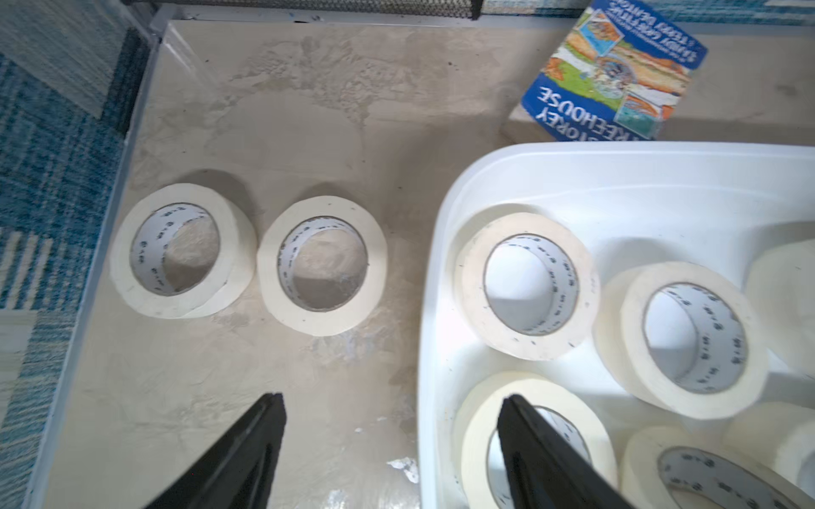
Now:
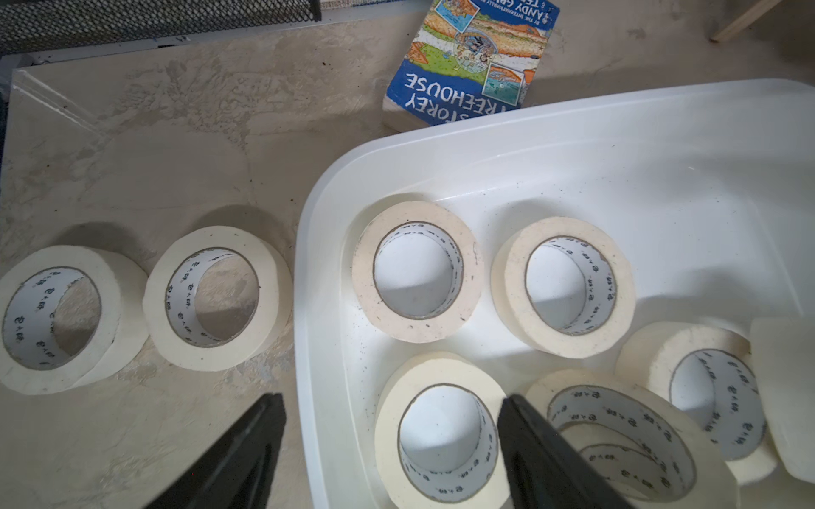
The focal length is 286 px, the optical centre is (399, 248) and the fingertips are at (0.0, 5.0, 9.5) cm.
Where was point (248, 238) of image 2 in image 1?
[363, 215]
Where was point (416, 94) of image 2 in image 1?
[547, 109]
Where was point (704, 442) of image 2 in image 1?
out of view
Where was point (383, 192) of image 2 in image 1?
[502, 198]
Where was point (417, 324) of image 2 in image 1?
[522, 338]
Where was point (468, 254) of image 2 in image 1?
[585, 279]
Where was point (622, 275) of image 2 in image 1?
[756, 341]
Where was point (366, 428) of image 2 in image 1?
[444, 432]
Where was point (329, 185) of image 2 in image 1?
[470, 180]
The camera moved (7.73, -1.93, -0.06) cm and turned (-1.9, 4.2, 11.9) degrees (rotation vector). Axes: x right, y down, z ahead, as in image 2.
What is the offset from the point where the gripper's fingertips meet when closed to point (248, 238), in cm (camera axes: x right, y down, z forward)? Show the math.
Same point in image 1: (363, 215)
Lens distortion: small
Without the rotation = (363, 215) rotated by (1.9, -4.2, -11.9) degrees = (334, 215)
Parallax in x = 334 − 248 = 86 px
Pixels from centre = 334 − 399 = -65 px
Depth = (focal length × move right − pixels from centre × move ahead) / parallax = (286 × 7.73 − (-65) × (-0.06)) / 86 = (2210.78 − 3.9) / 86 = 2206.88 / 86 = 25.7 cm
Right of the camera = (x − centre x) × depth / focal length = (248 − 399) × 25.7 / 286 = -13.6 cm
Down from the camera = (y − centre y) × depth / focal length = (238 − 248) × 25.7 / 286 = -0.9 cm
Offset = (right, down, depth) − fingertips = (-13.6, -0.9, 25.7) − (0.0, 5.0, 9.5) = (-13.6, -5.9, 16.2) cm
Between the fingers? no
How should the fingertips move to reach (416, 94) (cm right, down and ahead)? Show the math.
Same point in image 1: (547, 109)
Lens distortion: small
Without the rotation = (547, 109) rotated by (1.9, -4.2, -11.9) degrees = (492, 76)
Parallax in x = 492 − 416 = 76 px
Pixels from centre = 492 − 399 = 93 px
Depth = (focal length × move right − pixels from centre × move ahead) / parallax = (286 × 7.73 − 93 × (-0.06)) / 76 = (2210.78 − (-5.58)) / 76 = 2216.36 / 76 = 29.2 cm
Right of the camera ≈ 1.7 cm
Down from the camera ≈ -14.7 cm
Offset = (right, down, depth) − fingertips = (1.7, -14.7, 29.2) − (0.0, 5.0, 9.5) = (1.7, -19.7, 19.7) cm
Between the fingers? no
